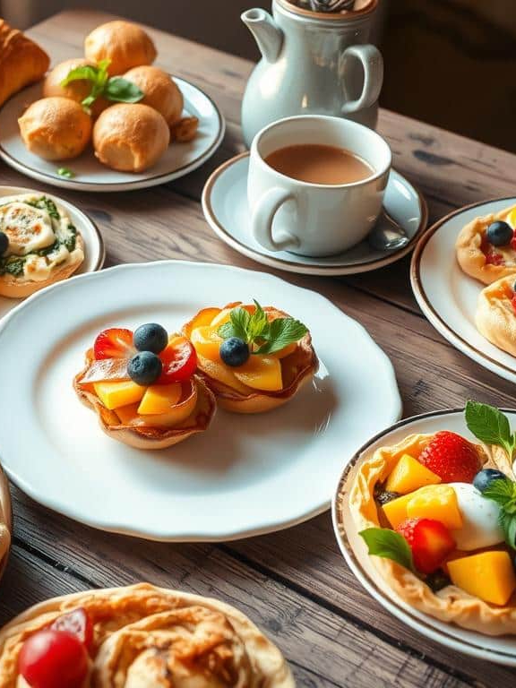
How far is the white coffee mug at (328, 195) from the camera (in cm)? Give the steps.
Endpoints: (247, 185), (387, 185)
Actual size ≈ 9.0 cm
Size in the image = 387 − 247 = 140 px
Focal length ≈ 1300 px
Distance = focal length × actual size / size in the image = 1300 × 9.0 / 140 = 83.6 cm
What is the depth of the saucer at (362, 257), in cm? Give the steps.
Endpoints: (201, 199), (427, 225)
Actual size ≈ 15.4 cm
Size in the image = √((427 − 201)² + (225 − 199)²) = 227 px
Distance = focal length × actual size / size in the image = 1300 × 15.4 / 227 = 88.2 cm
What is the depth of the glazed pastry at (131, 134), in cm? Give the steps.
Endpoints: (92, 138), (170, 138)
Actual size ≈ 5.5 cm
Size in the image = 170 − 92 = 78 px
Distance = focal length × actual size / size in the image = 1300 × 5.5 / 78 = 91.7 cm
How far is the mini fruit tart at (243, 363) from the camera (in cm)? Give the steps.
Endpoints: (196, 360), (319, 361)
Actual size ≈ 7.0 cm
Size in the image = √((319 − 196)² + (361 − 360)²) = 123 px
Distance = focal length × actual size / size in the image = 1300 × 7.0 / 123 = 74.0 cm
